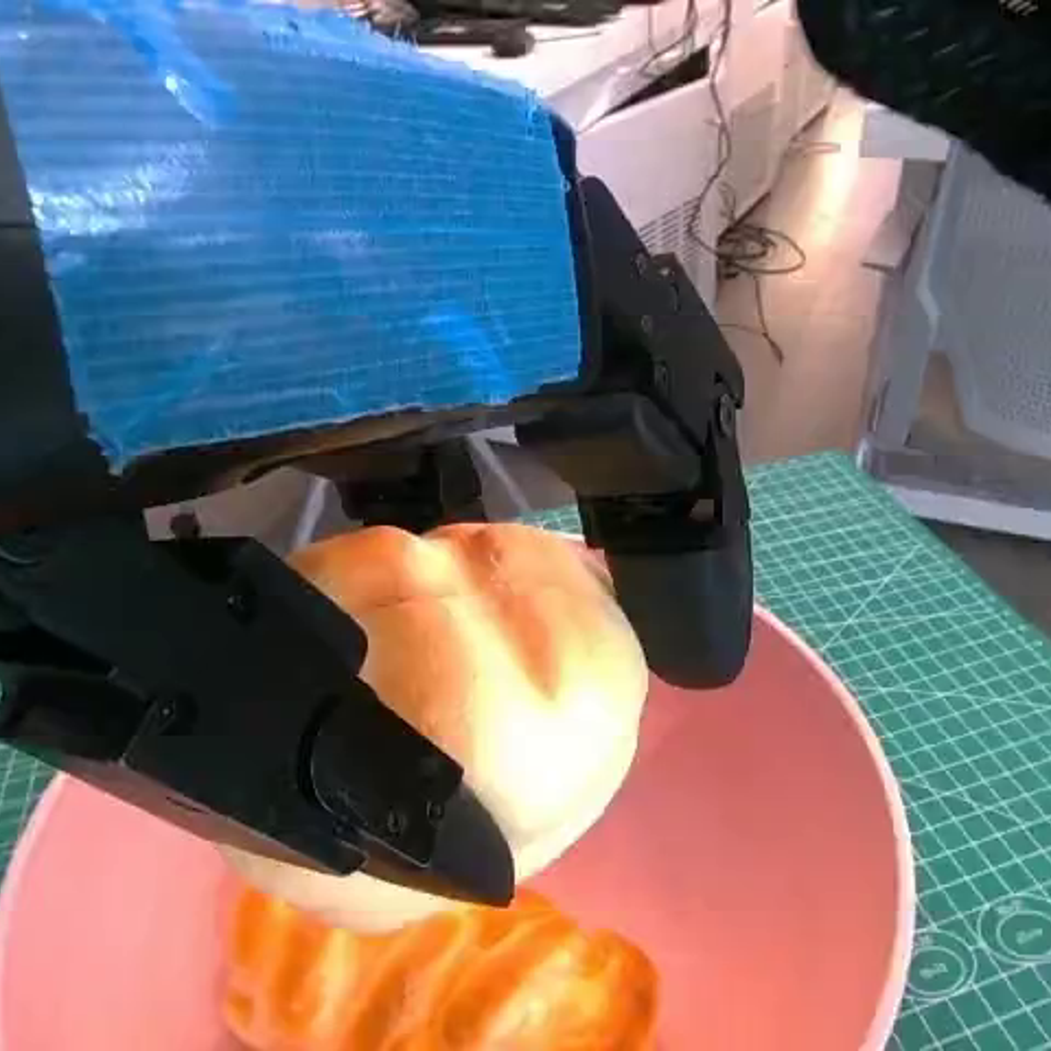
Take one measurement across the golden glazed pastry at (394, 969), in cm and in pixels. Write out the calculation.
Actual size ≈ 10.1 cm
Opposite edges: (228, 969), (653, 969)
Apparent size = 653 - 228 = 425 px
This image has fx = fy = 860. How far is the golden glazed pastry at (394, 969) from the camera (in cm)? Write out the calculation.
Depth = focal length * actual size / apparent size = 860 * 10.1 / 425 = 20.4 cm
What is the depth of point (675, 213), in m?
1.696
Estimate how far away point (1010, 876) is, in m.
0.269
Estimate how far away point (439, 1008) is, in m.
0.192
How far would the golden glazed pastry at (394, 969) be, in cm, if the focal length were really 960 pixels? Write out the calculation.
Depth = focal length * actual size / apparent size = 960 * 10.1 / 425 = 22.8 cm
